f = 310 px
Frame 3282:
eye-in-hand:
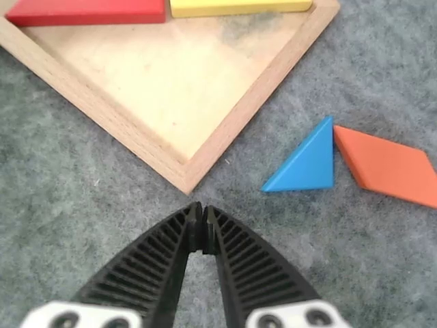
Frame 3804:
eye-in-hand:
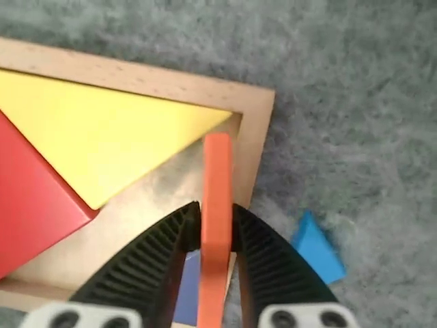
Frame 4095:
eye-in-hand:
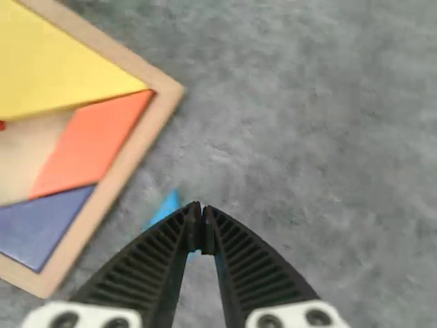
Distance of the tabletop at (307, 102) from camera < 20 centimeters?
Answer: Yes
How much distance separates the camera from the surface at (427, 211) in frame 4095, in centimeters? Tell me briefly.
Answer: I'd estimate 18.1 centimeters.
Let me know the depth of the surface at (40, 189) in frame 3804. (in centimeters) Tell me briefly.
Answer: It's about 12.8 centimeters away.
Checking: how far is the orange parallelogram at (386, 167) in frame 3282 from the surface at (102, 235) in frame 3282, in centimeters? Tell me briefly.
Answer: I get 13.9 centimeters.
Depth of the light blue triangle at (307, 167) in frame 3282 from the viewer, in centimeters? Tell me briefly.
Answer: Looks like 14.9 centimeters.
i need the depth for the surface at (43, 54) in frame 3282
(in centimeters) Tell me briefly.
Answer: 13.6 centimeters or so.
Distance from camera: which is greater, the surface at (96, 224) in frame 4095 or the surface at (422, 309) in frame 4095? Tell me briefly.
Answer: Farther: the surface at (422, 309) in frame 4095
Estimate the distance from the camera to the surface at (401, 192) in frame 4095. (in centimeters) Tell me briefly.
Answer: About 17.9 centimeters from the camera.
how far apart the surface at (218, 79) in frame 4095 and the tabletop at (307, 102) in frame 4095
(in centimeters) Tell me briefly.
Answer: Estimated: 5.1 centimeters.
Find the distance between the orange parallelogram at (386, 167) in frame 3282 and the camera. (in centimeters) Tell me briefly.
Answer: Its depth is about 15.2 centimeters.
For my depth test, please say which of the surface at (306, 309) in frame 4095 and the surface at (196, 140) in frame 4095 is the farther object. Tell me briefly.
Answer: Looks like the surface at (196, 140) in frame 4095.
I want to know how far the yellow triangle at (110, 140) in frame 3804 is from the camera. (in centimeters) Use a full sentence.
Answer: The camera is 12.0 centimeters from the yellow triangle at (110, 140) in frame 3804.
